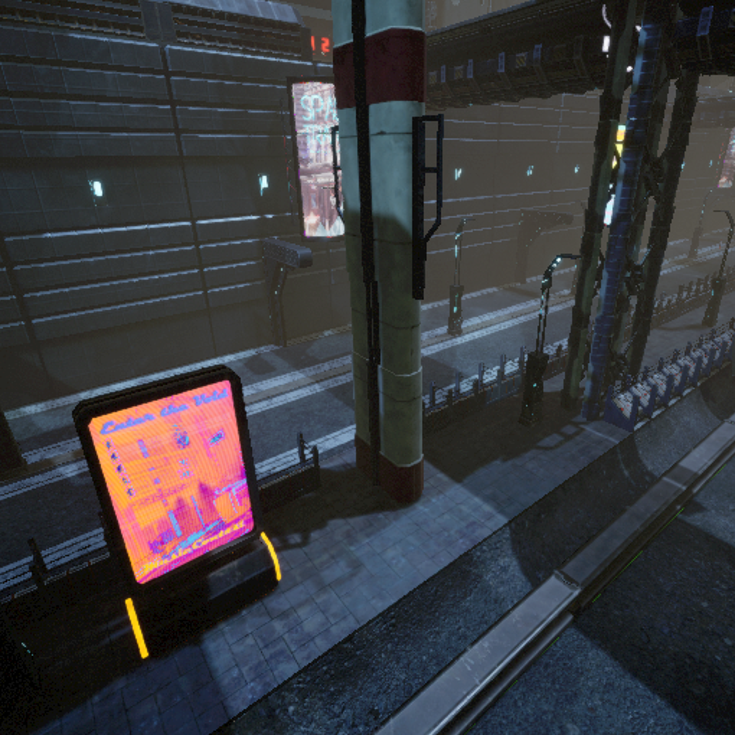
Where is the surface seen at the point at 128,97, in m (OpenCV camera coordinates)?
(-8.17, -9.35, 16.12)

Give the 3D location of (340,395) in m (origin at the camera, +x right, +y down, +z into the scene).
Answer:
(-0.93, 1.01, 17.39)

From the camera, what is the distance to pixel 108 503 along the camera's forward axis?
24.9 ft

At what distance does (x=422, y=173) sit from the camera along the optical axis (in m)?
8.48

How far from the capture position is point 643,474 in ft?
44.8

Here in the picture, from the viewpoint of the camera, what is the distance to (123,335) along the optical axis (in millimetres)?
18815

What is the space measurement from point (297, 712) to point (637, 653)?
21.9 ft

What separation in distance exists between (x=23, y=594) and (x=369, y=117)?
11.1 metres

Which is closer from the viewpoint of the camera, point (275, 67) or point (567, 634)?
point (567, 634)

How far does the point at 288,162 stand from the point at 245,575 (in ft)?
54.6

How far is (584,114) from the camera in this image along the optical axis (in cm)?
2999

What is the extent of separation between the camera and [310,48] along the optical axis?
63.0 feet

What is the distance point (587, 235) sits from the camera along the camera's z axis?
1325 centimetres

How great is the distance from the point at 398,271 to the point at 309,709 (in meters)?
8.06

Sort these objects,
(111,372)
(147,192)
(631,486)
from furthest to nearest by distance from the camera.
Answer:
(111,372)
(147,192)
(631,486)

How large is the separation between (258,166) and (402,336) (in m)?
13.4

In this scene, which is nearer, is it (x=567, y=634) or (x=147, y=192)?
(x=567, y=634)

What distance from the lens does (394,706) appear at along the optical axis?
28.2 feet

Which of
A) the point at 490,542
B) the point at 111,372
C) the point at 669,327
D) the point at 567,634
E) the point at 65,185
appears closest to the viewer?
the point at 567,634

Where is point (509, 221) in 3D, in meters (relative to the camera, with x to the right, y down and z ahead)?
(9.34, -9.59, 29.11)

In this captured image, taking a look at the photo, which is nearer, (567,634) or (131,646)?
(131,646)

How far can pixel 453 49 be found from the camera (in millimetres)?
15017

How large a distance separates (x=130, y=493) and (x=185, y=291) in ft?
30.3
